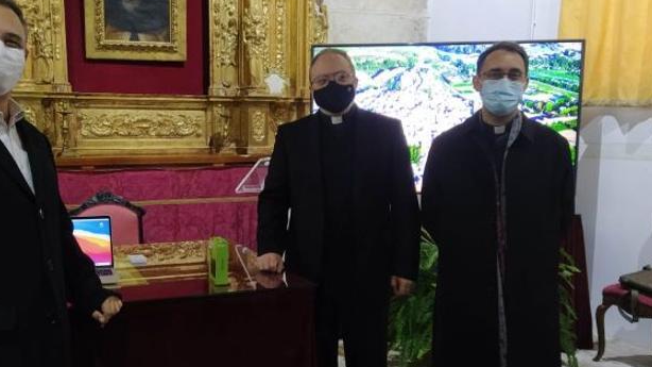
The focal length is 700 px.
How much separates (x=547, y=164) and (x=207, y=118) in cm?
363

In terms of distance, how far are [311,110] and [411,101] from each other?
72 centimetres

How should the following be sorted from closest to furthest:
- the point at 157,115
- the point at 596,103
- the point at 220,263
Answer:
the point at 220,263, the point at 596,103, the point at 157,115

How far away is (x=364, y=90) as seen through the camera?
516 cm

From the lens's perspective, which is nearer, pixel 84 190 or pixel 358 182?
pixel 358 182

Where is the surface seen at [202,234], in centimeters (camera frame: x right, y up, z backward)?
(-87, -36, -488)

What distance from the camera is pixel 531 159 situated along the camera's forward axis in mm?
2329

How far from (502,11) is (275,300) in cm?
402

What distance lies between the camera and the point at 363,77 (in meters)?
5.16

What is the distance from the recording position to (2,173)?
4.70 feet

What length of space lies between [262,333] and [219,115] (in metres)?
3.62

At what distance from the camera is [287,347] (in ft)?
6.96

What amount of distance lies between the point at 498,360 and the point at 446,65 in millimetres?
2963

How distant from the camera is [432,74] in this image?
16.4 ft

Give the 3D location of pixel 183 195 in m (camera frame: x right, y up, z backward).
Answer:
(-1.00, -0.08, -4.86)

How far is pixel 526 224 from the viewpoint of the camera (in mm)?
2289

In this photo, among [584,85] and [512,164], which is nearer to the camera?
[512,164]

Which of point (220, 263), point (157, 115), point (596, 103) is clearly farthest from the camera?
point (157, 115)

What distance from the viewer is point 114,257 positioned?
2371mm

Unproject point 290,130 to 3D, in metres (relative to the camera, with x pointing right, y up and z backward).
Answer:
(-0.13, 0.19, -2.57)

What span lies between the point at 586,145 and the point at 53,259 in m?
3.94

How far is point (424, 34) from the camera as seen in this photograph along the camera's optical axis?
6.51 m

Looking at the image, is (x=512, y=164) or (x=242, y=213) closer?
(x=512, y=164)
